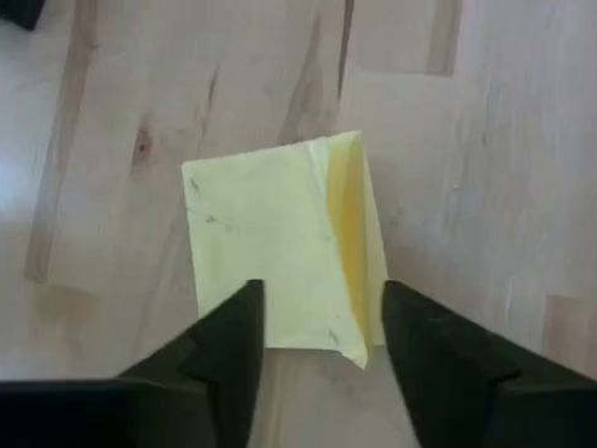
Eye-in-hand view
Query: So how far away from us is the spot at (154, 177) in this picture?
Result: 17 cm.
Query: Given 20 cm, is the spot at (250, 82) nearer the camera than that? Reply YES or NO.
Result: YES.
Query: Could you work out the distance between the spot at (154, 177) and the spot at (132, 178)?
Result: 1 cm.
